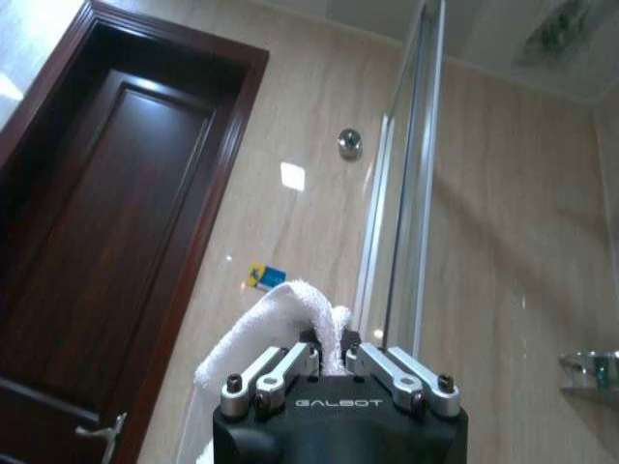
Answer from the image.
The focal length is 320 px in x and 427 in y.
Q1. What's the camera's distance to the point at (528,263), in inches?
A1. 42.2 in

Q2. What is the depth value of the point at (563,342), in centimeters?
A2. 98.8 cm

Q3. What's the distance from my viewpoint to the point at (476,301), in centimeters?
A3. 102.0 cm

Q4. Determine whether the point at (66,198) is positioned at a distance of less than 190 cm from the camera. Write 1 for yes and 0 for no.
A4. 1

